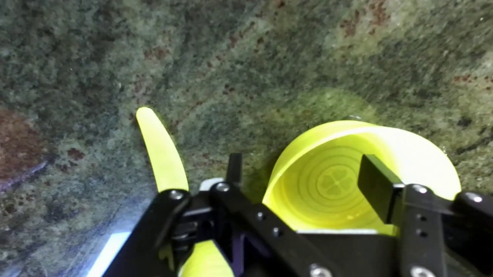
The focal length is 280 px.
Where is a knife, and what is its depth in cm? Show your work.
Position in the image: (163, 157)
Endpoints: (147, 153), (174, 146)
Apparent size = sqrt((174 - 147)**2 + (153 - 146)**2) = 28 px
Real size ~ 2.0 cm
Depth = focal length * real size / apparent size = 280 * 2.0 / 28 = 20.0 cm
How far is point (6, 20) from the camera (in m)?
0.166
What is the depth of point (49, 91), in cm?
18.3
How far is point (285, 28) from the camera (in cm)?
17.1
